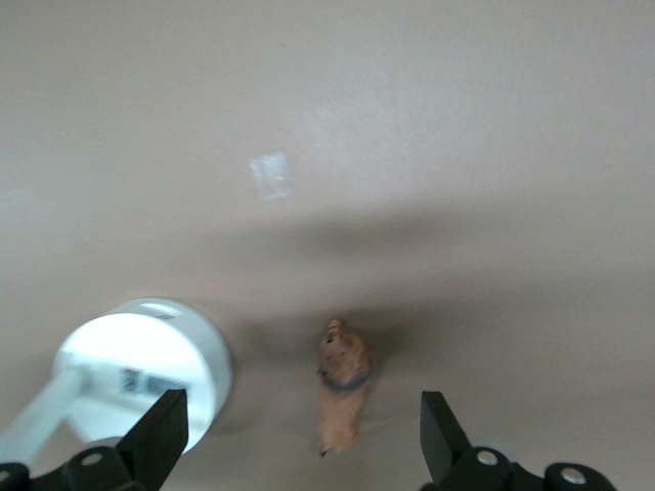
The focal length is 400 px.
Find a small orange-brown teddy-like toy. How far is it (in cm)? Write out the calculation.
Location: (344, 355)
Edge pixels: (319, 387), (366, 387)
Size in pixels = 366 - 319 = 47 px
Physical size ~ 2.8 cm
Distance from the camera = focal length * physical size / size in pixels = 400 * 2.8 / 47 = 23.8 cm
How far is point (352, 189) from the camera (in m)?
0.27
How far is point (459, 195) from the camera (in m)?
0.27
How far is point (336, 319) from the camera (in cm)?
29.1
